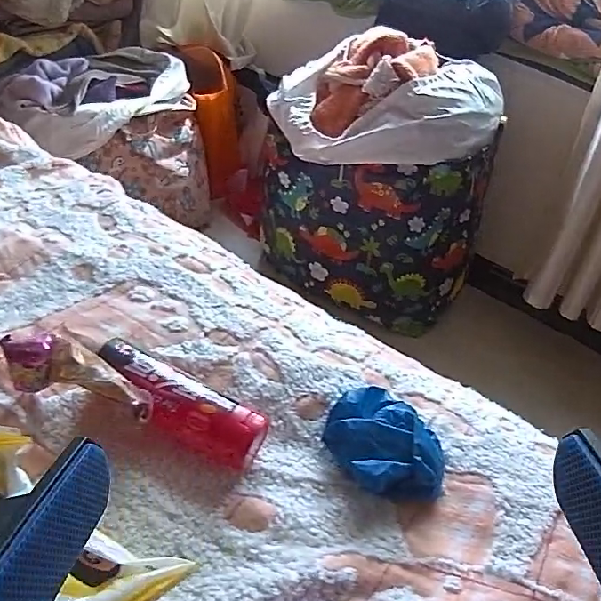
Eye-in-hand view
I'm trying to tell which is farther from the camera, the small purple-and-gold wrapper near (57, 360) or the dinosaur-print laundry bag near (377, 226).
dinosaur-print laundry bag

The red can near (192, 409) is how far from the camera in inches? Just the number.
9.5

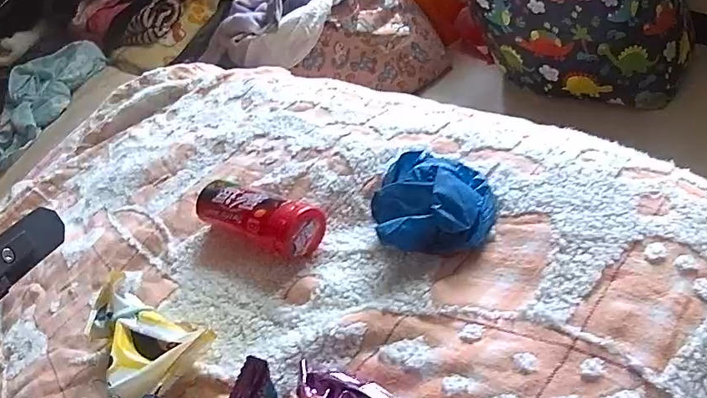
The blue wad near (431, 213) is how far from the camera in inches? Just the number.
9.7

